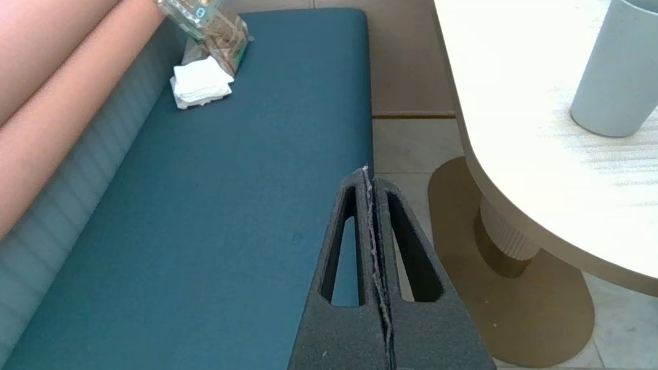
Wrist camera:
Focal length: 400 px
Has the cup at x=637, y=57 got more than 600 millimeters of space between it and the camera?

no

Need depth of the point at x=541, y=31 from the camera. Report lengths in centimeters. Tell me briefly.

Looking through the camera, the point at x=541, y=31 is about 52.6 centimeters away.

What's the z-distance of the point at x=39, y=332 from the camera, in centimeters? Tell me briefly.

Measured from the camera, the point at x=39, y=332 is 63.1 centimeters away.

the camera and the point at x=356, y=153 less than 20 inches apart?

no

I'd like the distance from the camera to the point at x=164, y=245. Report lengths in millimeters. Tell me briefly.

Measured from the camera, the point at x=164, y=245 is 732 millimeters away.

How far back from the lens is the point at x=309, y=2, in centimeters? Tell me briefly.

The point at x=309, y=2 is at a depth of 146.4 centimeters.

